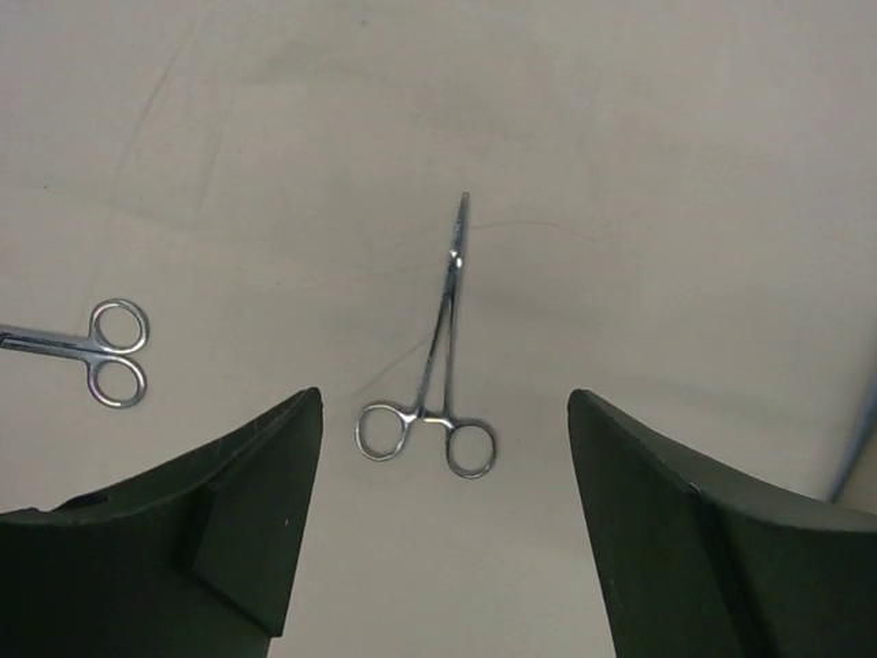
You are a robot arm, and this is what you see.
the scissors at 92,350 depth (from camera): 25.9 cm
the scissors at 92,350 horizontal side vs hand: Left
